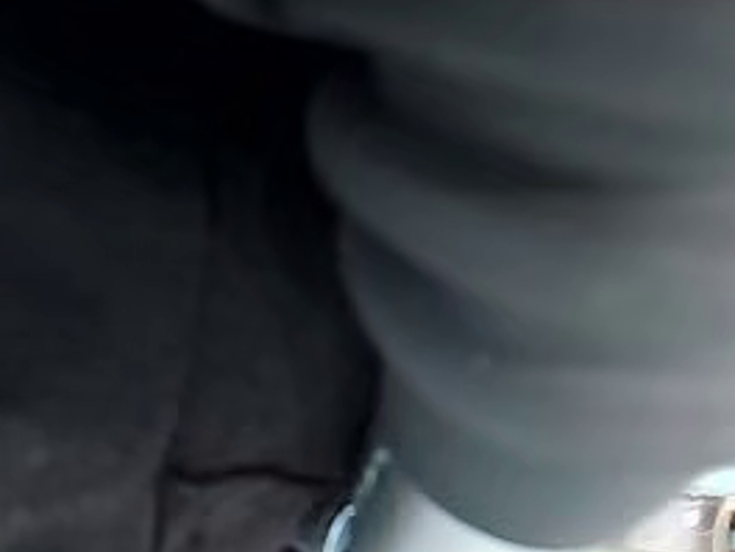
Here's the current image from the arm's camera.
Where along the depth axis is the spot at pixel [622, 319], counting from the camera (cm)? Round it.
8 cm
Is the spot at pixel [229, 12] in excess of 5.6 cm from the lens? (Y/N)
Y
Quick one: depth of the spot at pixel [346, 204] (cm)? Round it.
9 cm
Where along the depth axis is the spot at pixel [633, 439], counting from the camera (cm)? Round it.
9 cm
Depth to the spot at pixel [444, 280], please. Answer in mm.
86 mm
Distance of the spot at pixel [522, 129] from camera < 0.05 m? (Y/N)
N
